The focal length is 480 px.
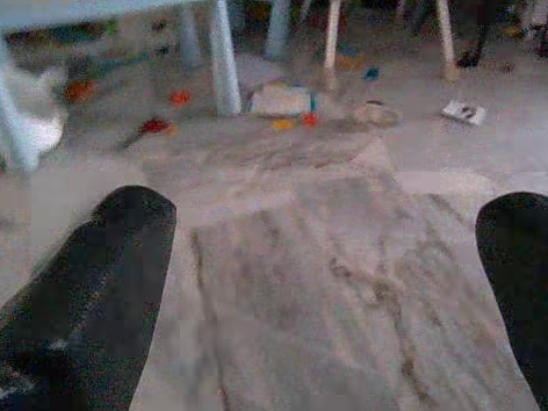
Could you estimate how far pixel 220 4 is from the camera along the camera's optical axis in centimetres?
137.8

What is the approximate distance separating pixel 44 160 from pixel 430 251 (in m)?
1.122

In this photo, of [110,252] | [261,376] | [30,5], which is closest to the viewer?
[110,252]

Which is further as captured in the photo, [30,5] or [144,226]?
[30,5]

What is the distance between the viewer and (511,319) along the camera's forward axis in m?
0.090

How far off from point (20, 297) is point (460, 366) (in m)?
0.999

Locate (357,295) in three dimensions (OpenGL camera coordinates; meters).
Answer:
(0.185, -0.200, -1.051)

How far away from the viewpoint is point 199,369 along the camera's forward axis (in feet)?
3.050

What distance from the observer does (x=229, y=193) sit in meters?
1.311

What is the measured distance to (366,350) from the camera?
95.4 cm

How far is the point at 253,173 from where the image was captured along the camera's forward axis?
1378 mm

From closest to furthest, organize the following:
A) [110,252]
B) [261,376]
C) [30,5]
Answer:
1. [110,252]
2. [261,376]
3. [30,5]

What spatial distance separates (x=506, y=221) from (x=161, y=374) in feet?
3.065

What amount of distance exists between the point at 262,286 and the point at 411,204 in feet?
1.595

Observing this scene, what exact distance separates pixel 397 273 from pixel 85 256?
1086 millimetres

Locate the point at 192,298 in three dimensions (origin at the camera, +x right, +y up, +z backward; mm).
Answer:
(-177, -204, -1050)

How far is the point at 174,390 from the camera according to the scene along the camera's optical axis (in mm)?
903

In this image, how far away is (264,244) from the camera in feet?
3.829

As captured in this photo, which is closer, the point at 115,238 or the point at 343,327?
the point at 115,238

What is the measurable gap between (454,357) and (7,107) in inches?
49.14

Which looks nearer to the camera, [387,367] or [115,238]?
[115,238]

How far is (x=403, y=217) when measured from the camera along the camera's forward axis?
123.9cm

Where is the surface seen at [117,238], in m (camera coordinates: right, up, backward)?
(-0.024, -0.005, -0.076)
